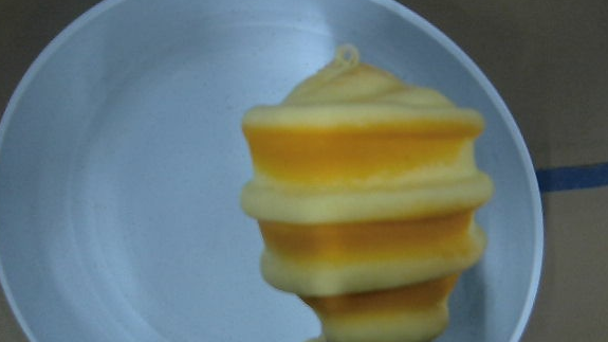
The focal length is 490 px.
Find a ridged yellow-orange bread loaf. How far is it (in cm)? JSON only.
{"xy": [367, 189], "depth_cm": 10.3}
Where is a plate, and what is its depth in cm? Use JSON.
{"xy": [126, 245], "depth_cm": 20.6}
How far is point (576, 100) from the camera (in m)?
0.181
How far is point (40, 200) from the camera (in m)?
0.191
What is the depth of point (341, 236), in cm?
10.2
